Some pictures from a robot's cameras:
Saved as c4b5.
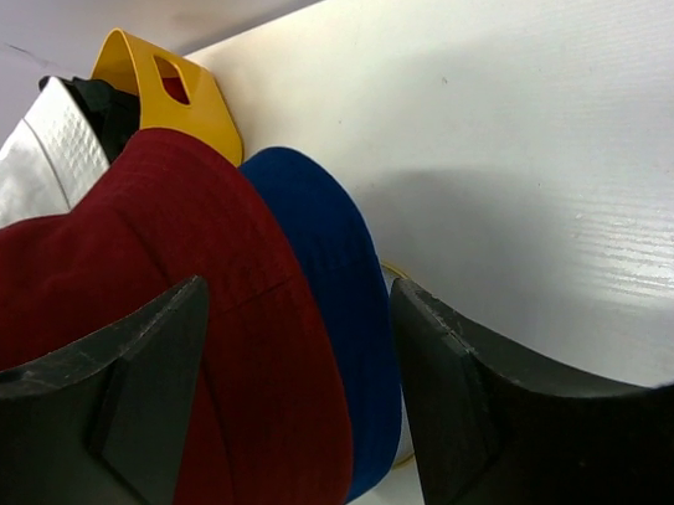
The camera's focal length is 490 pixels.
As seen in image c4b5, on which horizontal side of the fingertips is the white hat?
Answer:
Left
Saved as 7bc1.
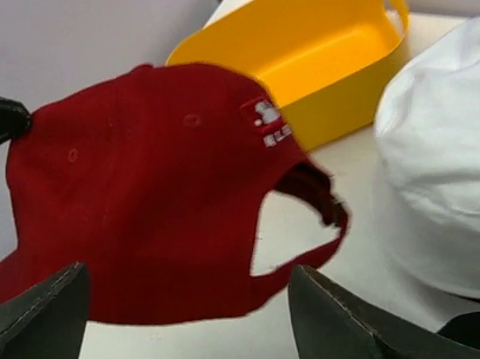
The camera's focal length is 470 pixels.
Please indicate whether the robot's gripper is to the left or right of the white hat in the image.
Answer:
Left
